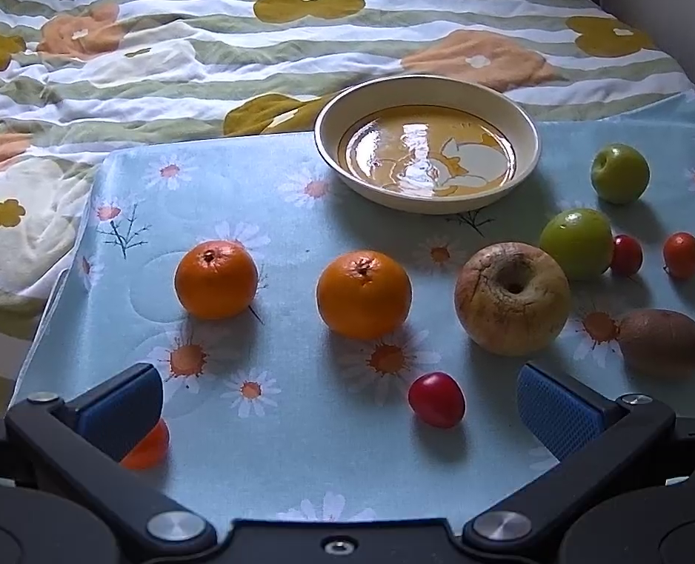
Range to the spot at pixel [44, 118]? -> 94.0 cm
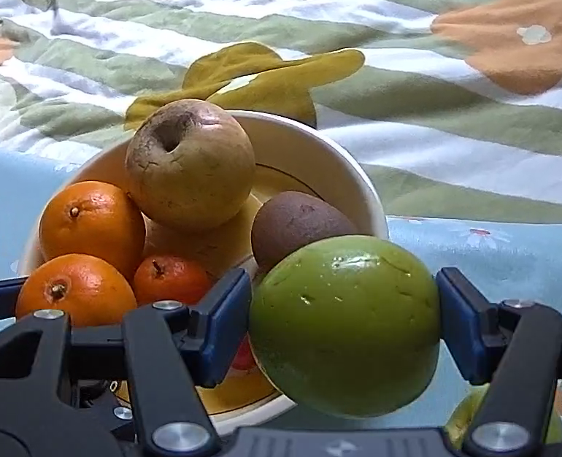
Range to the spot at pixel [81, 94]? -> 74.0 cm
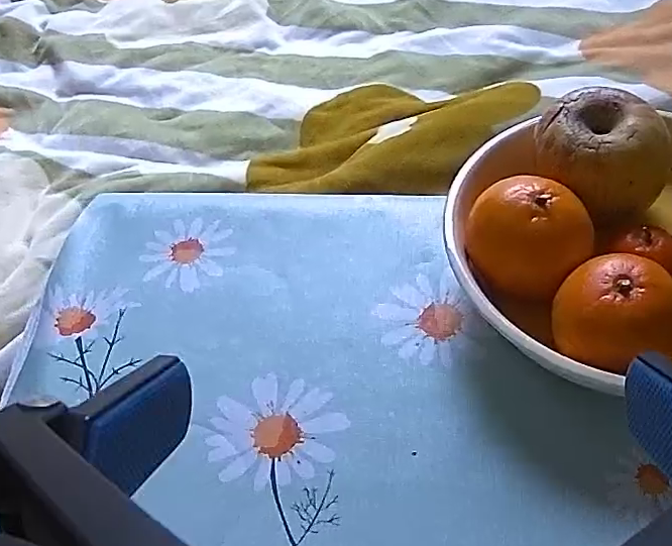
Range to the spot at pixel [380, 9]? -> 95.2 cm
